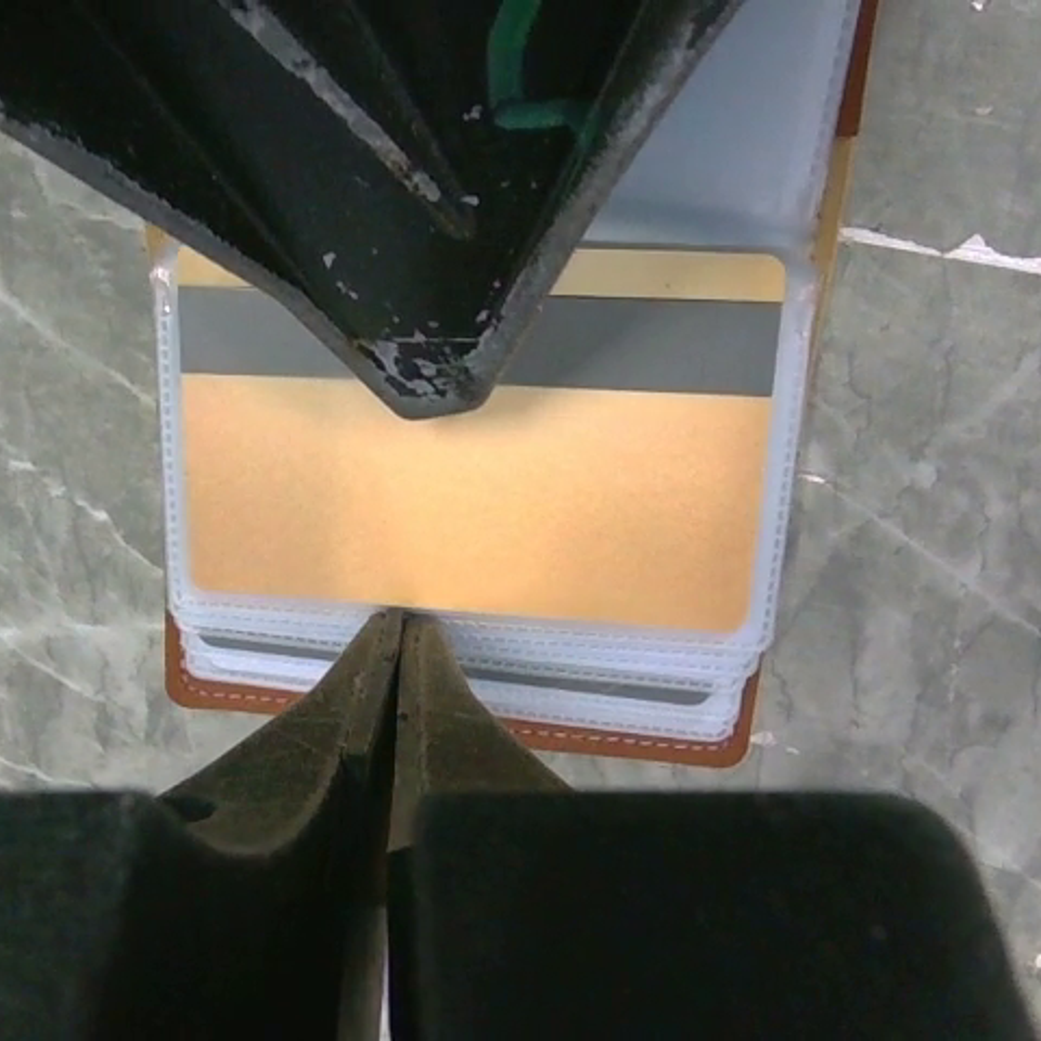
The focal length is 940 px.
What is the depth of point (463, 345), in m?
0.11
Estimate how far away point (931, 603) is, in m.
0.15
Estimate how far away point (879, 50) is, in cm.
13.0
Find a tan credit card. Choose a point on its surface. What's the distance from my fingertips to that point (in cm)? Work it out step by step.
Where the fingertips would meet: at (401, 634), depth ≈ 14.9 cm
Tan credit card: at (558, 504), depth ≈ 13.8 cm
Forward = object depth − fingertip depth = 13.8 − 14.9 = -1.1 cm
Right of the fingertips ≈ 2.3 cm
Down from the fingertips ≈ -2.0 cm
Distance = √(forward² + right² + down²) = √((-1.1)² + 2.3² + (-2.0)²) = 3.2 cm
